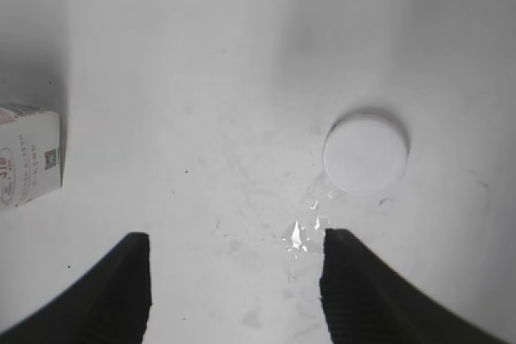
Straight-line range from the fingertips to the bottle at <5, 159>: 159 mm.
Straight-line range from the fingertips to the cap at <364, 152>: 113 mm.
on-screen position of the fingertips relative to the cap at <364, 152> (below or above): Below.
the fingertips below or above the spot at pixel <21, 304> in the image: Above.
